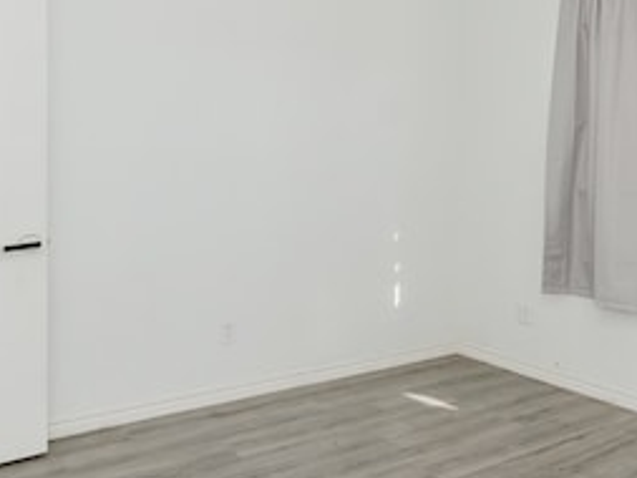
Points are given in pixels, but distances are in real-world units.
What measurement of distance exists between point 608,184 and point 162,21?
249 cm

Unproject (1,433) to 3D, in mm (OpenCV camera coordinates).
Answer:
(-1360, 815, 3160)

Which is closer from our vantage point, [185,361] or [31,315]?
[31,315]

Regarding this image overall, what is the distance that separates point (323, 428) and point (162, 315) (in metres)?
0.99

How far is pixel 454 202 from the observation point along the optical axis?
15.8 ft

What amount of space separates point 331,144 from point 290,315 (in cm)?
103

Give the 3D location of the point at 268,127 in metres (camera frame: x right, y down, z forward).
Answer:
(-0.29, -0.65, 3.97)

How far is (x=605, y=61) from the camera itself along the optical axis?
146 inches

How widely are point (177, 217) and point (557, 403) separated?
226 cm

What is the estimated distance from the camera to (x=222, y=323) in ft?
12.9

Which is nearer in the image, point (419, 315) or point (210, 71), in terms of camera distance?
point (210, 71)

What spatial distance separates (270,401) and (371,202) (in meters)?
1.33

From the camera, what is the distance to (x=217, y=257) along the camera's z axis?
153 inches

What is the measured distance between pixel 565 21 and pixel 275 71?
1.67 m

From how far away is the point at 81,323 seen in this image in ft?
11.5

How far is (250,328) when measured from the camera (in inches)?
160

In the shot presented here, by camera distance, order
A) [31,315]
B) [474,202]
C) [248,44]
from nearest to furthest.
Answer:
[31,315]
[248,44]
[474,202]

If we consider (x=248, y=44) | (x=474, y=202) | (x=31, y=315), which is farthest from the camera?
(x=474, y=202)

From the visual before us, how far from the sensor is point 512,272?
4491mm

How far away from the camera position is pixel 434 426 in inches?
143

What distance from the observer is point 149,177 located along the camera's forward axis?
143 inches

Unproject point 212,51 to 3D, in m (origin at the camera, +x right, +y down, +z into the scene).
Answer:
(-0.57, -1.02, 3.72)
